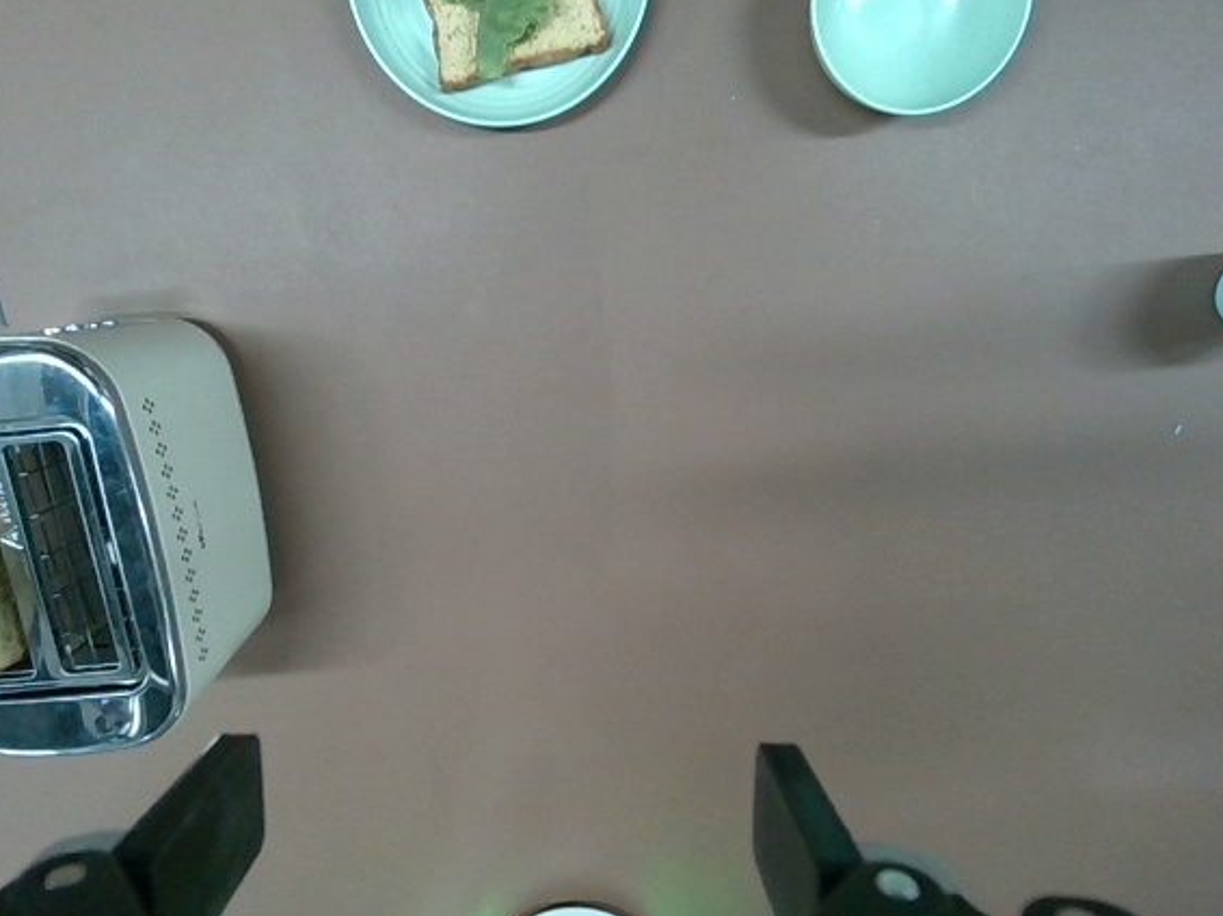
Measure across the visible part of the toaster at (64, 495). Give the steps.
Physical span ~ 24.7 cm
Endpoints: (30, 334), (119, 746)
Span in pixels = sqrt((119 - 30)**2 + (746 - 334)**2) = 422 px
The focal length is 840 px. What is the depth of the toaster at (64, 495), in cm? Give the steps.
Distance from the camera = focal length * physical span / span in pixels = 840 * 24.7 / 422 = 49.2 cm
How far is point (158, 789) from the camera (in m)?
0.71
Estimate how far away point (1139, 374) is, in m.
0.62
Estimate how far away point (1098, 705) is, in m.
0.68
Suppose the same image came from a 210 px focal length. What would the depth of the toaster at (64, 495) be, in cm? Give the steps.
Distance from the camera = focal length * physical span / span in pixels = 210 * 24.7 / 422 = 12.3 cm
